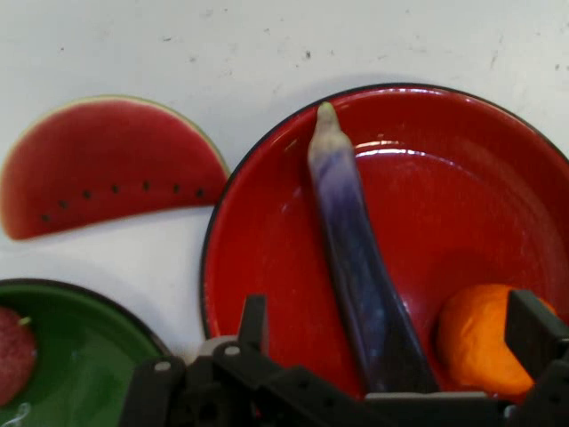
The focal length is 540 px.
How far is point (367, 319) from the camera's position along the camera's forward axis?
0.310 m

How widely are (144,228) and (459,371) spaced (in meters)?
0.215

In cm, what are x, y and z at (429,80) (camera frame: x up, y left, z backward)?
(9.4, -10.3, -38.5)

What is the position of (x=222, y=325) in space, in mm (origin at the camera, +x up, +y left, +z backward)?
(-66, 36, -314)

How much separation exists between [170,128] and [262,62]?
0.096 meters

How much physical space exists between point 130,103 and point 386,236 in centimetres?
18.2

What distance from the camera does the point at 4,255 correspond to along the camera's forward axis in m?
0.359

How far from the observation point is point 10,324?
309mm

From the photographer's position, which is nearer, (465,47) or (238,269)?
(238,269)

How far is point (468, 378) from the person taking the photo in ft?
0.970

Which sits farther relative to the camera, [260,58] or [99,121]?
[260,58]

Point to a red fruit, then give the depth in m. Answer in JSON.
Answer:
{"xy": [13, 351], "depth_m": 0.305}

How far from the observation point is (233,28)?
39.7 centimetres

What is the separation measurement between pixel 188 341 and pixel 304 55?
0.708 ft

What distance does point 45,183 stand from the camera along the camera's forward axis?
1.125 ft

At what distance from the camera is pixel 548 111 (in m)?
0.377

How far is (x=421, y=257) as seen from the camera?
1.149 ft

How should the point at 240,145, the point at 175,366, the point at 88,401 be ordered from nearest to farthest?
the point at 175,366 < the point at 88,401 < the point at 240,145
